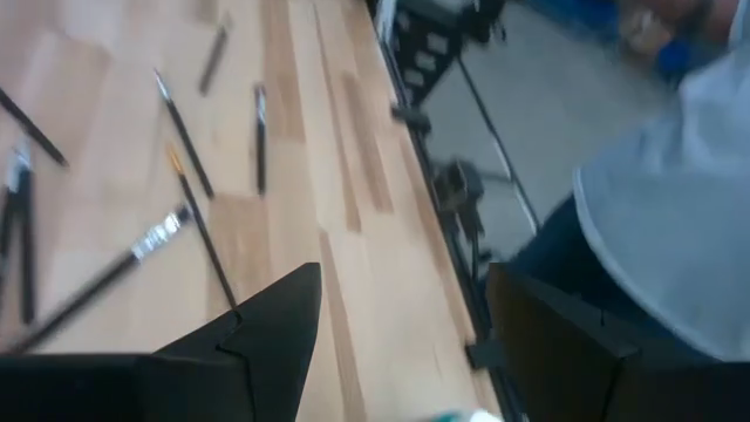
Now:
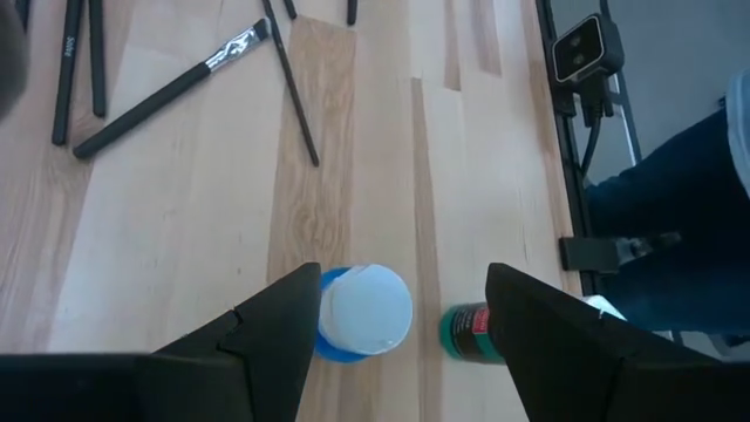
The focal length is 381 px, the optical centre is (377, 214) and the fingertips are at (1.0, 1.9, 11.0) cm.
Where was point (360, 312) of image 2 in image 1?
out of view
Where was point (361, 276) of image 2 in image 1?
out of view
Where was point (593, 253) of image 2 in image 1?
[496, 350]
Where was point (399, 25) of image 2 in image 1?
[303, 187]
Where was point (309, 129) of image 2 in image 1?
[234, 296]
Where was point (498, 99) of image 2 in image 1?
[394, 230]
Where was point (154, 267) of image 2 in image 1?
out of view
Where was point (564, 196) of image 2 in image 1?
[462, 305]
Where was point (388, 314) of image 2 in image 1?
out of view
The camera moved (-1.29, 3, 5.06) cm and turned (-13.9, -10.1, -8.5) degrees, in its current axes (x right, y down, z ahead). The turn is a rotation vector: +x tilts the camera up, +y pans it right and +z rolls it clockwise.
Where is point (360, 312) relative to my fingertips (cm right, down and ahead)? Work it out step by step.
Same point in image 1: out of view, so can't triangulate
Depth: about 11.9 cm
Right of the camera = (x - centre x) * depth / focal length = (360 - 377) * 11.9 / 381 = -0.5 cm
Down from the camera = (y - centre y) * depth / focal length = (312 - 214) * 11.9 / 381 = 3.1 cm
Offset = (right, down, depth) - fingertips = (-0.5, 3.1, 11.9) - (1.0, 1.9, 11.0) = (-1.5, 1.2, 0.9) cm
Between the fingers? maybe
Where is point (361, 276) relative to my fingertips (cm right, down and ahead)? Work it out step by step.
Same point in image 1: out of view, so can't triangulate
Depth: about 12.3 cm
Right of the camera = (x - centre x) * depth / focal length = (361 - 377) * 12.3 / 381 = -0.5 cm
Down from the camera = (y - centre y) * depth / focal length = (276 - 214) * 12.3 / 381 = 2.0 cm
Offset = (right, down, depth) - fingertips = (-0.5, 2.0, 12.3) - (1.0, 1.9, 11.0) = (-1.5, 0.1, 1.3) cm
Between the fingers? maybe
